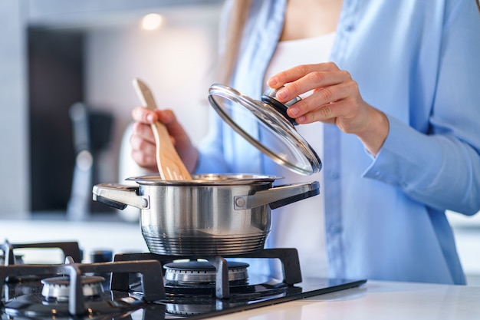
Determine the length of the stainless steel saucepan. At its longest, the stainless steel saucepan measures roughly 0.27 m.
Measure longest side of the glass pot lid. The physical length of the glass pot lid comes to roughly 0.18 m.
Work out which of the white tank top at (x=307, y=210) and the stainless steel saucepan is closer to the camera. Looking at the white tank top at (x=307, y=210) and the stainless steel saucepan, what sits nearer the lens is the stainless steel saucepan.
